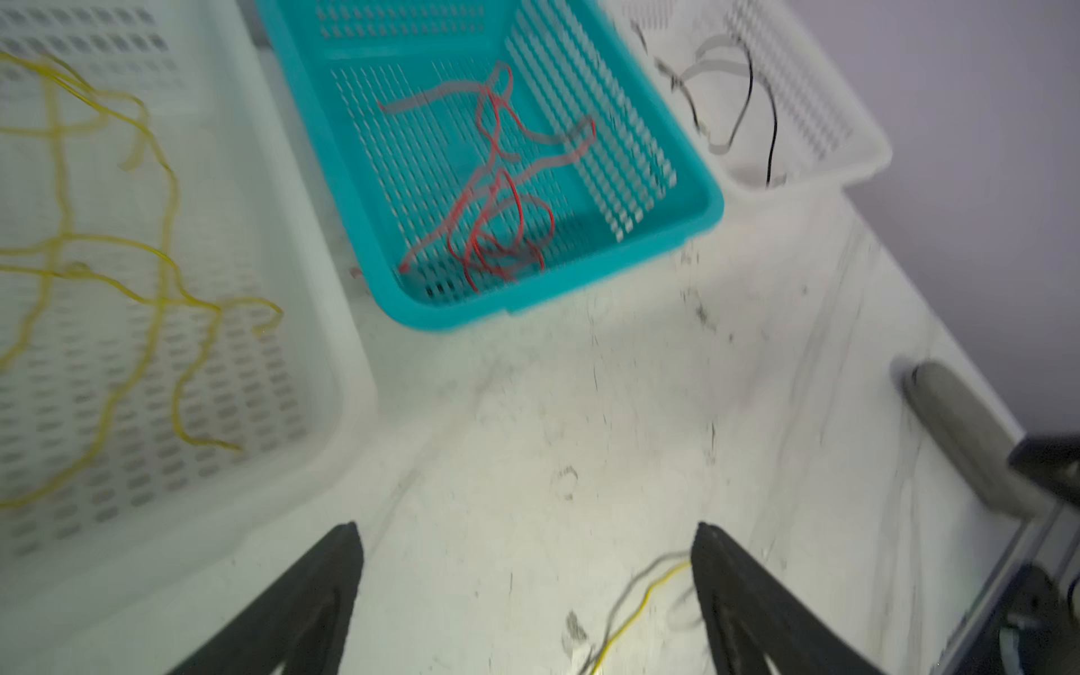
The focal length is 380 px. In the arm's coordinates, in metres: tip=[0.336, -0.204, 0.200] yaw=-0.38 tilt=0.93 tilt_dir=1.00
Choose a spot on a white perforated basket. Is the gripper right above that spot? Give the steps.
White perforated basket: pixel (155, 512)
Where the gripper would land: (458, 537)
Offset right in the picture ≈ -0.173 m
Offset up in the picture ≈ 0.015 m
Picture right, in the arm's axes = (cos(yaw), sin(yaw)) = (cos(-0.38), sin(-0.38)) = (0.929, -0.371)
Picture up, in the arm's axes = (-sin(yaw), cos(yaw)) = (0.371, 0.929)
Move = offset right × picture right + offset up × picture up = -0.173 × (0.929, -0.371) + 0.015 × (0.371, 0.929) = (-0.155, 0.078) m
Goal = tip + move = (0.336, -0.204) + (-0.155, 0.078) = (0.181, -0.126) m
Distance to move = √((-0.155)² + 0.078²) = 0.174 m
Lined up (within 0.02 m)? 0.174 ≥ 0.02, so no
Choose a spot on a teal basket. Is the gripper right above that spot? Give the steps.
Teal basket: pixel (361, 54)
Where the gripper would land: (458, 537)
Offset right in the picture ≈ -0.124 m
Offset up in the picture ≈ 0.396 m
Picture right, in the arm's axes = (cos(yaw), sin(yaw)) = (cos(-0.38), sin(-0.38)) = (0.929, -0.371)
Picture up, in the arm's axes = (-sin(yaw), cos(yaw)) = (0.371, 0.929)
Move = offset right × picture right + offset up × picture up = -0.124 × (0.929, -0.371) + 0.396 × (0.371, 0.929) = (0.032, 0.414) m
Goal = tip + move = (0.336, -0.204) + (0.032, 0.414) = (0.368, 0.210) m
Distance to move = √(0.032² + 0.414²) = 0.415 m
Lined up (within 0.02 m)? 0.415 ≥ 0.02, so no
